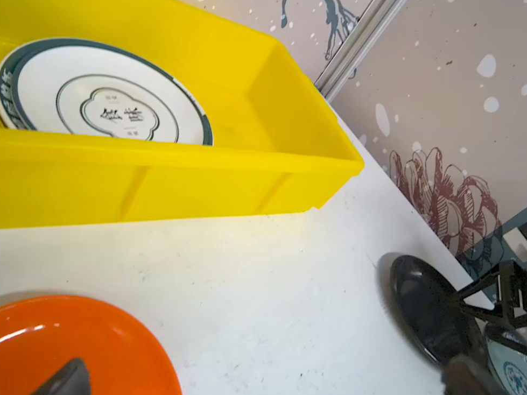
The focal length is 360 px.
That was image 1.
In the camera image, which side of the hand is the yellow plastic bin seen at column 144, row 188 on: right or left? Left
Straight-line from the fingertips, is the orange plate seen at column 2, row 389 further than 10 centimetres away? Yes
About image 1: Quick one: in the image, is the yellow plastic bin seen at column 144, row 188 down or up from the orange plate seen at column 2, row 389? Up
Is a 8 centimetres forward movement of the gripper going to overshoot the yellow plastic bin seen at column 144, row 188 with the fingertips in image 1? No
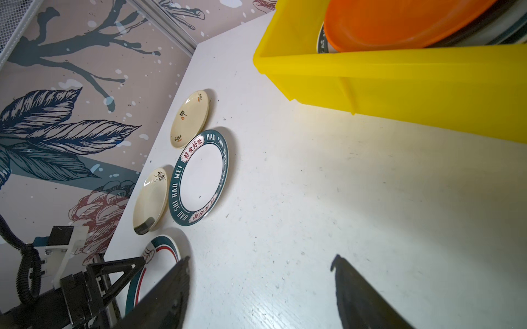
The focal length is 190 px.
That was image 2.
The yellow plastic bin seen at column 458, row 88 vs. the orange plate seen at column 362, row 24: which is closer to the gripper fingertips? The yellow plastic bin
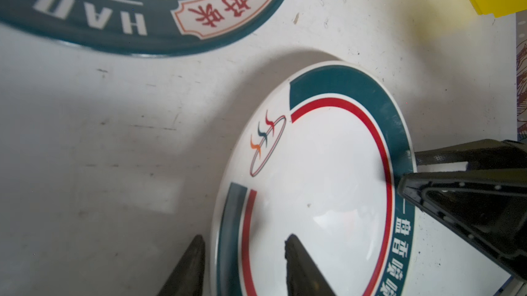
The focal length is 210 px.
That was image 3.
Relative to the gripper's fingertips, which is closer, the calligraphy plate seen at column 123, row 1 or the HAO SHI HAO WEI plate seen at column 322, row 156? The HAO SHI HAO WEI plate
